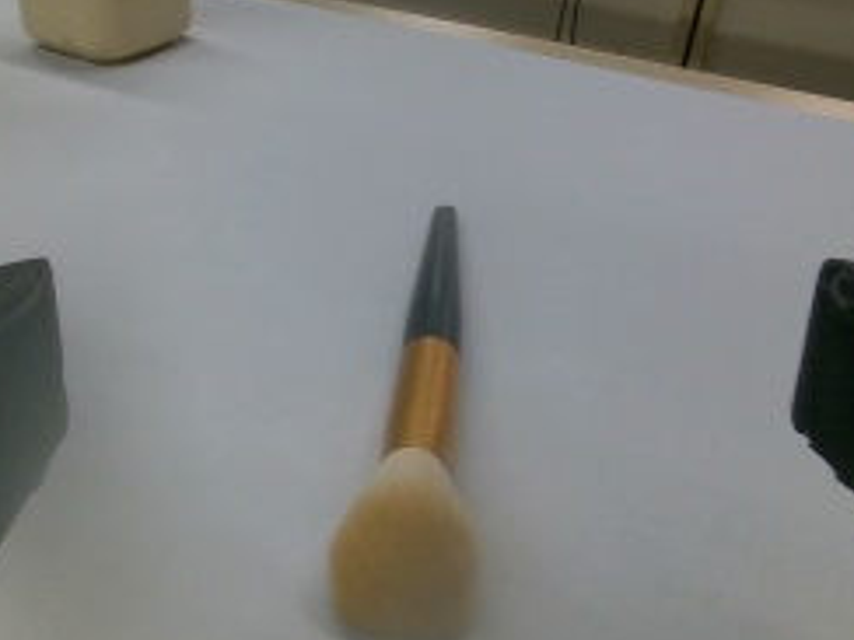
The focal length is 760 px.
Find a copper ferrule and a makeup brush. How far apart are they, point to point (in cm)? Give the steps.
Copper ferrule: pixel (418, 428), depth ≈ 18.0 cm
Makeup brush: pixel (404, 561), depth ≈ 14.7 cm
Difference across the image ≈ 1.8 cm
Depth difference = 18.0 - 14.7 = 3.3 cm
Total distance = √(difference across the image² + depth difference²) = √(1.8² + 3.3²) = 3.8 cm
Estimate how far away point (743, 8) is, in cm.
136.5
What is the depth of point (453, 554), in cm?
14.7
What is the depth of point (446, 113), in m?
0.39
